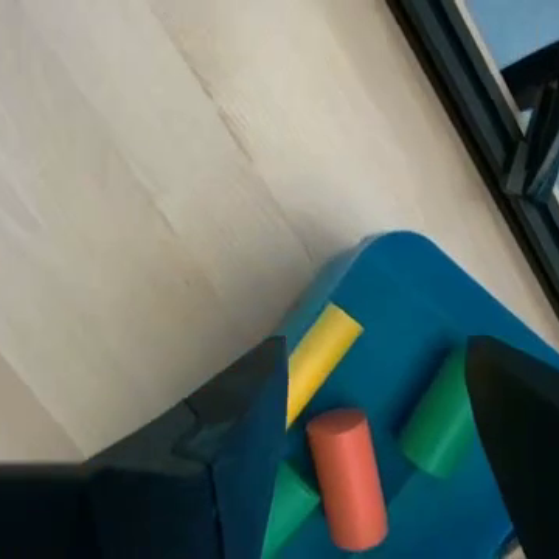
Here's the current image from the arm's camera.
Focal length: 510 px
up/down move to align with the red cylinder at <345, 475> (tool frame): 11.3 cm down
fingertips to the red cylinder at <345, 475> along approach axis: 9.0 cm
